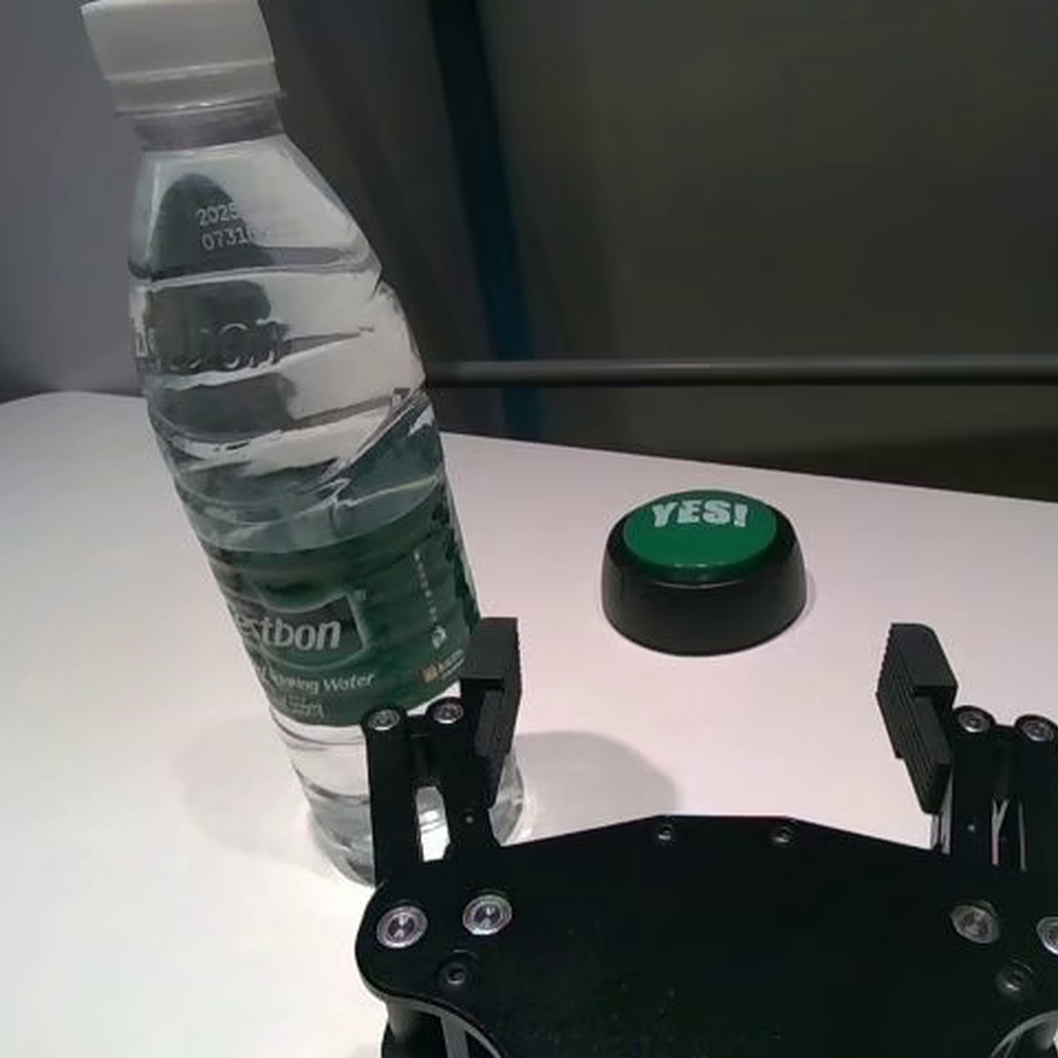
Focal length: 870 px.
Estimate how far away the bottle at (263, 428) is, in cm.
19.3
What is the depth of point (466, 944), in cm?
10.0
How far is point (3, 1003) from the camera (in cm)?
23.7
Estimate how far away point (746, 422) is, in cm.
96.2
